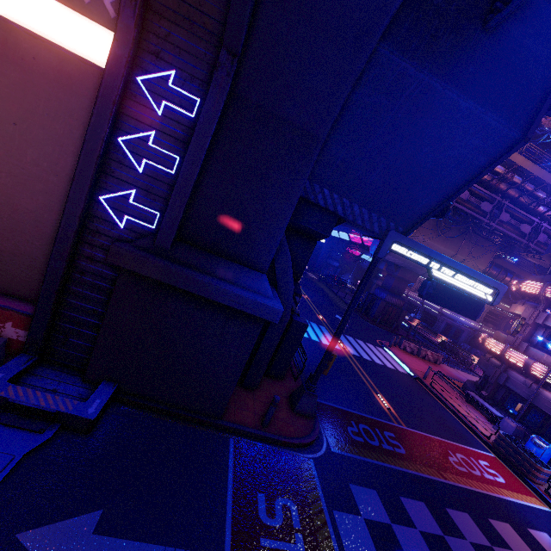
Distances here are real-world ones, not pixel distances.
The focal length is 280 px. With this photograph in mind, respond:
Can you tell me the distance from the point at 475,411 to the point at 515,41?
65.9ft

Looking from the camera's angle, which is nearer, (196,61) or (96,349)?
(196,61)

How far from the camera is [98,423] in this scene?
6680 mm

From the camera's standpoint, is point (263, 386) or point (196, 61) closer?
point (196, 61)

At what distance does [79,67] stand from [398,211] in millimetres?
10103

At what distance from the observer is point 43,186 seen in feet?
22.8

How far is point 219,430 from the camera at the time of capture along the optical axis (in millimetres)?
8031

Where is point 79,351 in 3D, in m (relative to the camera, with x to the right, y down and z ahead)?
(-5.34, 2.08, 7.52)

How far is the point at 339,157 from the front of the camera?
890 cm

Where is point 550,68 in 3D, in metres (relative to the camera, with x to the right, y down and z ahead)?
(7.07, -5.32, 7.08)

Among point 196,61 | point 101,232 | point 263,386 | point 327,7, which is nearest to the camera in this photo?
point 327,7

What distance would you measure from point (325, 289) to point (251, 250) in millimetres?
36780

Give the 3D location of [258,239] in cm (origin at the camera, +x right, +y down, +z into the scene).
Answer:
(-46, -97, 748)

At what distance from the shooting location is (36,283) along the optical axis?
750cm

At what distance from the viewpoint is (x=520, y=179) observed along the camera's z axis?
962 inches

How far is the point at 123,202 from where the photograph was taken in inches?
268

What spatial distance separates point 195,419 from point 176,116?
800 centimetres

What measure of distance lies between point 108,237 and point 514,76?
1107 centimetres

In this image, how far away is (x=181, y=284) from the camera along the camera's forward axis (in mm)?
6797

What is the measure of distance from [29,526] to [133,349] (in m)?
3.55

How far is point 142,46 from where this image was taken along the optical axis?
6117 millimetres

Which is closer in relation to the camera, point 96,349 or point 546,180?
point 96,349

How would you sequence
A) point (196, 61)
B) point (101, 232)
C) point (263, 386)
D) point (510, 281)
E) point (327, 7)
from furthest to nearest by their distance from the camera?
point (510, 281)
point (263, 386)
point (101, 232)
point (196, 61)
point (327, 7)
